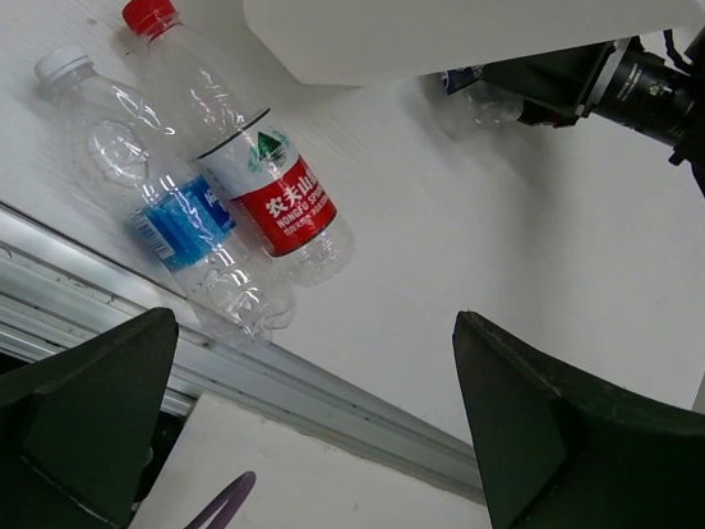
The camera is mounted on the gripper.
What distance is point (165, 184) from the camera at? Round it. Depth: 13in.
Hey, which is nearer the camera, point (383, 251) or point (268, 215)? It looks like point (268, 215) is nearer.
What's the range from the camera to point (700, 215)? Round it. Point (700, 215) sits about 30in away.
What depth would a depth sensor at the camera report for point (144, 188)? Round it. 13in from the camera.
